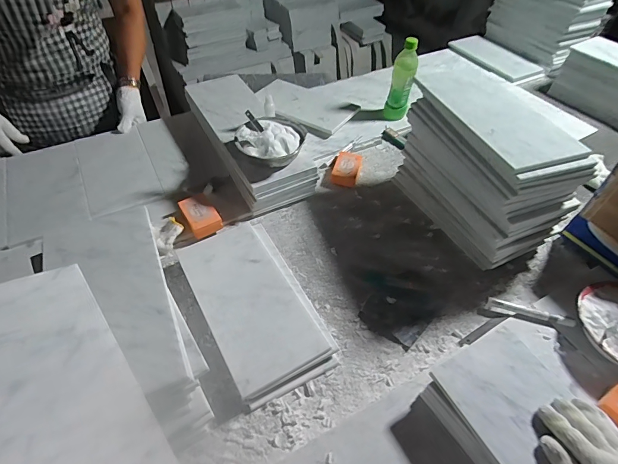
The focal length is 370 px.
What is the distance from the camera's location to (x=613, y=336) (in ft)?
1.903

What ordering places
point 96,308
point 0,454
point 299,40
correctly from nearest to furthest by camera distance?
point 0,454 → point 96,308 → point 299,40

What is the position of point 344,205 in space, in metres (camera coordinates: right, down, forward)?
(0.080, -0.060, 0.836)

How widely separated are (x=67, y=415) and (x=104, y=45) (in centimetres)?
99.2

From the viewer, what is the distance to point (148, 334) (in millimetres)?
460

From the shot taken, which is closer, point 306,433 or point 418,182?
point 306,433

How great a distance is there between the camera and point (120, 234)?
0.563m

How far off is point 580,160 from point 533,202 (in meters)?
0.093

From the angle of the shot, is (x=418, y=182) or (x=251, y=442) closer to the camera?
(x=251, y=442)

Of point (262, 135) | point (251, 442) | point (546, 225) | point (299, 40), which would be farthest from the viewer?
point (299, 40)

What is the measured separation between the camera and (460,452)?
520mm

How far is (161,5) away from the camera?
5.971 feet

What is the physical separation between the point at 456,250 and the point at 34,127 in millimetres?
1078

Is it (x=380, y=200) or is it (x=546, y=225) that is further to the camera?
(x=380, y=200)

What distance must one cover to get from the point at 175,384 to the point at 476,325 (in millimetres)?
493

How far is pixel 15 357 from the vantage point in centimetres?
35.9

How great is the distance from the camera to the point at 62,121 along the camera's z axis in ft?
3.197

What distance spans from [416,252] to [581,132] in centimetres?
48.4

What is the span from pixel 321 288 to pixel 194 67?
166.3 cm

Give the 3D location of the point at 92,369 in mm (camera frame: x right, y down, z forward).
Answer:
(-221, 140, 378)

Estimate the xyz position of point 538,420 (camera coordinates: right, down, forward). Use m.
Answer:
(0.290, 0.238, 0.469)

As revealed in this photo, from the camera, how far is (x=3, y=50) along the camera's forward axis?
0.828 metres

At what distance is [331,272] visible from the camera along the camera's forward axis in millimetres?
715
